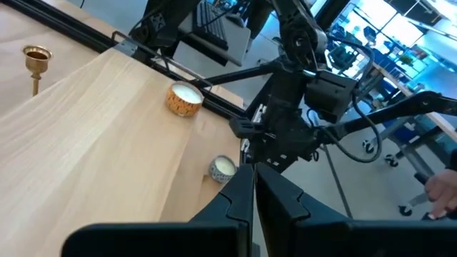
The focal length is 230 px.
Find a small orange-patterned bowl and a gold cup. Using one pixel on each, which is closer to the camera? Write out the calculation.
Small orange-patterned bowl: pixel (184, 96), depth ≈ 38.7 cm
Gold cup: pixel (38, 56), depth ≈ 32.4 cm
Depths: 32.4 < 38.7
Closer: gold cup
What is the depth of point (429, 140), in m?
3.306
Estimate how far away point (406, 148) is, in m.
3.457
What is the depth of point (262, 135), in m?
0.449
